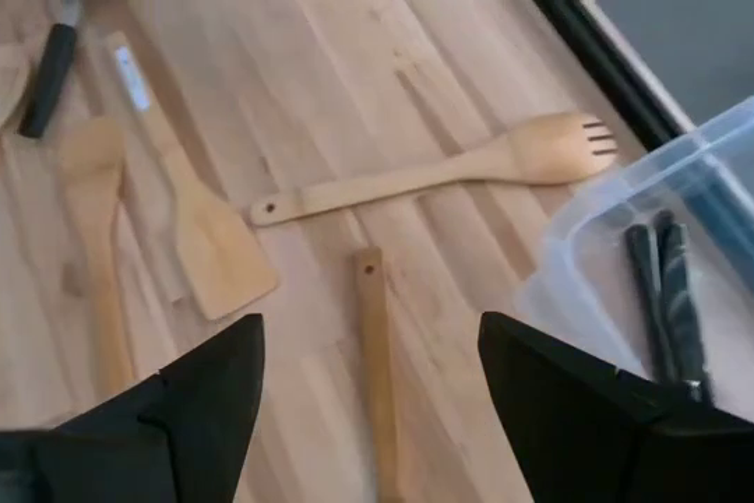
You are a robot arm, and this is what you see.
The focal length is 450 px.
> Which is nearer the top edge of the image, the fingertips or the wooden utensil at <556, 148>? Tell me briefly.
The wooden utensil at <556, 148> is closer to the top edge than the fingertips.
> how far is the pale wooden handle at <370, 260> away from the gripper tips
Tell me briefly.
24.8 cm, roughly.
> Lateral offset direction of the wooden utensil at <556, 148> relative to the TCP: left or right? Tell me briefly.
right
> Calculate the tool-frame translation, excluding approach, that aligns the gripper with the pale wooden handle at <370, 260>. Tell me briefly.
Go 1.6 cm right and 7.6 cm down.
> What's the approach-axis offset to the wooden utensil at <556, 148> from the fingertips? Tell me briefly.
That'd be 26.8 cm.
